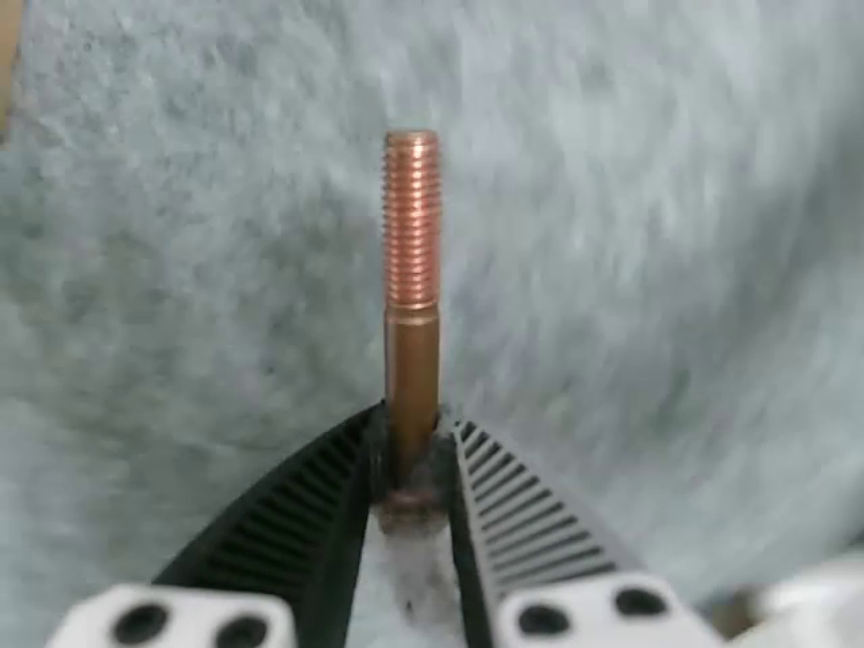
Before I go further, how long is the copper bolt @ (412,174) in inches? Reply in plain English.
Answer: The true length of the copper bolt @ (412,174), not its pixel size, is 2.4 inches.
